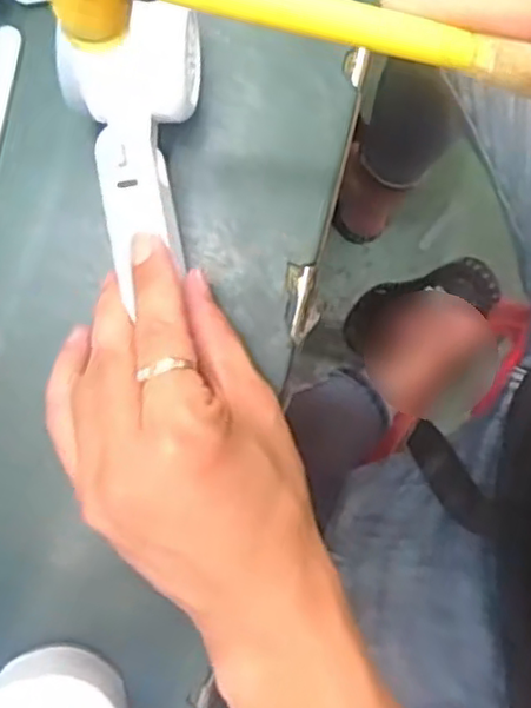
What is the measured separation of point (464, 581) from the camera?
0.477m

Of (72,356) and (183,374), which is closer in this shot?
(183,374)

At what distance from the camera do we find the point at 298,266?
362 millimetres

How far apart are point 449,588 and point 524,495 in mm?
79

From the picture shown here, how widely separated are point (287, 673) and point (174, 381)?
0.110m

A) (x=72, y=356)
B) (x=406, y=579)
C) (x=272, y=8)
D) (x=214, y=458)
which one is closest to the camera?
(x=272, y=8)

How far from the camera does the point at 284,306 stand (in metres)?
0.359

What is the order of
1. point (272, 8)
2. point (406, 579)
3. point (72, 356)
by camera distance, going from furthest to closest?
point (406, 579) > point (72, 356) > point (272, 8)

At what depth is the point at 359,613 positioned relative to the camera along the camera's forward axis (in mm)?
493

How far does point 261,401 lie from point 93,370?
0.067 m

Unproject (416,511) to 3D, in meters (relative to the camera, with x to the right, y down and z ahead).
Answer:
(0.096, 0.097, 0.507)

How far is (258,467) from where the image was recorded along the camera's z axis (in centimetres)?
29.5

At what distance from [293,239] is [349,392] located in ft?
1.500

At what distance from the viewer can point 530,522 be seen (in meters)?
0.424

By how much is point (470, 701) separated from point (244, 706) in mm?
256

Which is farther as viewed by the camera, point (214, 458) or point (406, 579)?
point (406, 579)

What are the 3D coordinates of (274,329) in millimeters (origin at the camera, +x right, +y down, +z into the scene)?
(5, -12, 358)

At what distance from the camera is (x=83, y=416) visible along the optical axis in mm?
304

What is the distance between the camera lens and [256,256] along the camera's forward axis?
1.180 feet

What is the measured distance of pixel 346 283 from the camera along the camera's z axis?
1077 mm

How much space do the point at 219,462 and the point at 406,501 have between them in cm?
26.8

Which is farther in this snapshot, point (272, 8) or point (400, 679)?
point (400, 679)

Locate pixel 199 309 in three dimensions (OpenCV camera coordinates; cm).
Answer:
(-2.6, -1.9, 32.2)
